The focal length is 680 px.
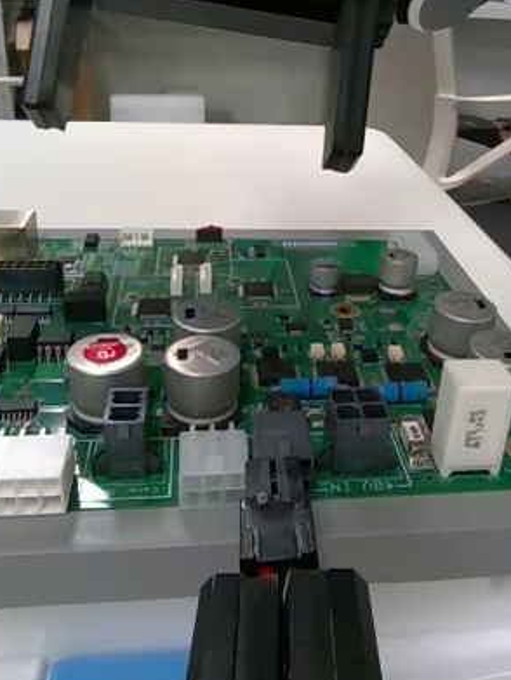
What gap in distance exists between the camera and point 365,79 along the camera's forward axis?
0.718 feet

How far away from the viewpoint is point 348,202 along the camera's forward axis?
75.9cm

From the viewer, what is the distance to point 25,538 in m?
0.136

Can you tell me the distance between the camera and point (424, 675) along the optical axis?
176mm

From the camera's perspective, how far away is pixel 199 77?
2.870 m

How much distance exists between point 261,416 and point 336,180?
2.366 feet

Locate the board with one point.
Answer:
[240,324]

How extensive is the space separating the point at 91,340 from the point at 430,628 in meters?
0.109

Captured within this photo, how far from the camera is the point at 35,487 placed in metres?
0.138

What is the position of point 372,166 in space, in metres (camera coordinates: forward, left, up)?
(0.888, -0.157, 0.233)

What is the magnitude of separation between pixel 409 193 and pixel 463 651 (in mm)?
682

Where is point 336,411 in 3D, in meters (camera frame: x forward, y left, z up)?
(0.147, -0.017, -0.015)

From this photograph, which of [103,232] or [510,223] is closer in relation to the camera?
[103,232]

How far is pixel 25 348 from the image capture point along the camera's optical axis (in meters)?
0.186

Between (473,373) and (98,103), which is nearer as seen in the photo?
(473,373)

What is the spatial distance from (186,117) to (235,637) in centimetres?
276.9

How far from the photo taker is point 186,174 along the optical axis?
83.1 cm

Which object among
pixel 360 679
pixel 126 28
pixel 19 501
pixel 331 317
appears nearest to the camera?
pixel 360 679
